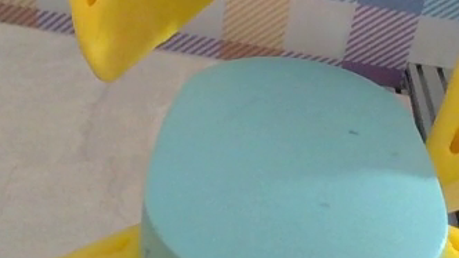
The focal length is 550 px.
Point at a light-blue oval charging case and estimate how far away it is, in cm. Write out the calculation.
Pixel: (295, 214)
Endpoints: (143, 219), (445, 219)
Size in the image = 445 - 143 = 302 px
Actual size ≈ 3.6 cm
Depth = focal length × actual size / size in the image = 550 × 3.6 / 302 = 6.6 cm
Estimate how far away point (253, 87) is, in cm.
8.1
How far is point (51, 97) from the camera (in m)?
0.579
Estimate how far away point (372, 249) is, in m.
0.059
